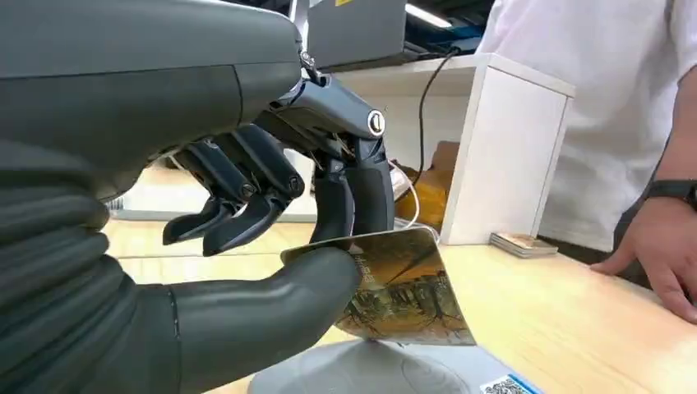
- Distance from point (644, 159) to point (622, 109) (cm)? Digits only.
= 9.5
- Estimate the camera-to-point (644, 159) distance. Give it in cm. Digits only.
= 56.3
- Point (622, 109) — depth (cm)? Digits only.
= 53.9
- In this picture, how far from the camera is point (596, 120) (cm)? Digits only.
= 55.9
